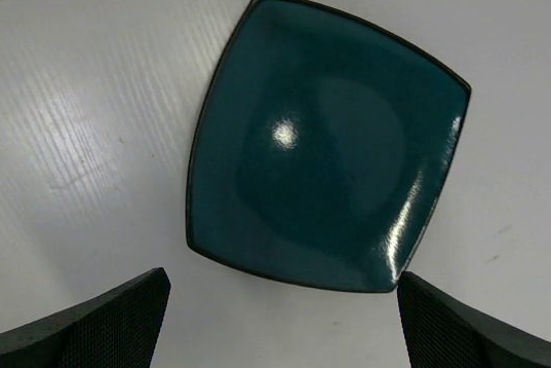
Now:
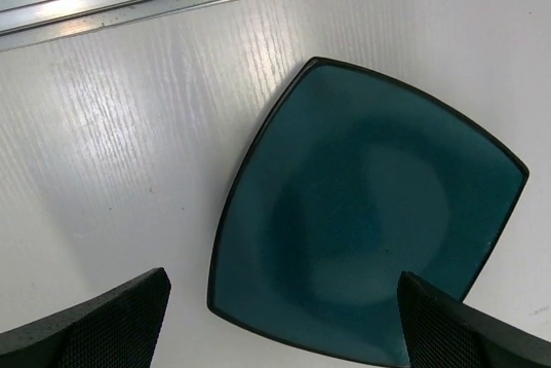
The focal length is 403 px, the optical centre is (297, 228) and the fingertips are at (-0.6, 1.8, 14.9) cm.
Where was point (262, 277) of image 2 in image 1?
[237, 213]
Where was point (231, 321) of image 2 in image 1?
[213, 259]
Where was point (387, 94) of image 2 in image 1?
[330, 24]
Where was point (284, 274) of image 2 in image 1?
[259, 210]
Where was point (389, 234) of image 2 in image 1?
[351, 163]
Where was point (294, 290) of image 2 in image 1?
[271, 225]
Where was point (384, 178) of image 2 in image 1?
[339, 108]
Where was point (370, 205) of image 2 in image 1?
[330, 135]
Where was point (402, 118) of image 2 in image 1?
[347, 46]
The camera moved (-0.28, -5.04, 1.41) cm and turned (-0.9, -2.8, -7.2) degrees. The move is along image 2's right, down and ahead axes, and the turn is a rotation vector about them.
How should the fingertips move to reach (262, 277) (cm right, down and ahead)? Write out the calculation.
Match in image 1: (237, 213)
Lens distortion: small
Corrected for the turn = (237, 213) rotated by (0.9, 2.8, 7.2) degrees = (260, 201)
Disparity in y = 201 - 277 = -76 px
Pixels from centre = 201 - 228 = -27 px
Depth = (focal length · move down - pixels from centre · move ahead) / disparity = (403 · (-5.04) - (-27) · 1.41) / (-76) = (-2031.12 - (-38.07)) / (-76) = -1993.05 / (-76) = 26.2 cm
Right of the camera = (x - centre x) · depth / focal length = (262 - 297) · 26.2 / 403 = -2.3 cm
Down from the camera = (y - centre y) · depth / focal length = (277 - 228) · 26.2 / 403 = 3.2 cm
From the fingertips = (right, down, depth) - fingertips = (-2.3, 3.2, 26.2) - (-0.6, 1.8, 14.9) = (-1.7, 1.4, 11.3) cm
Between the fingers? no
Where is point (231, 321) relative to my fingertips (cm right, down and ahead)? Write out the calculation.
Match in image 1: (213, 259)
Lens distortion: small
Corrected for the turn = (213, 259) rotated by (0.9, 2.8, 7.2) degrees = (231, 243)
Disparity in y = 243 - 321 = -78 px
Pixels from centre = 243 - 228 = 15 px
Depth = (focal length · move down - pixels from centre · move ahead) / disparity = (403 · (-5.04) - 15 · 1.41) / (-78) = (-2031.12 - 21.15) / (-78) = -2052.27 / (-78) = 26.3 cm
Right of the camera = (x - centre x) · depth / focal length = (231 - 297) · 26.3 / 403 = -4.3 cm
Down from the camera = (y - centre y) · depth / focal length = (321 - 228) · 26.3 / 403 = 6.1 cm
From the fingertips = (right, down, depth) - fingertips = (-4.3, 6.1, 26.3) - (-0.6, 1.8, 14.9) = (-3.7, 4.3, 11.4) cm
Between the fingers? no
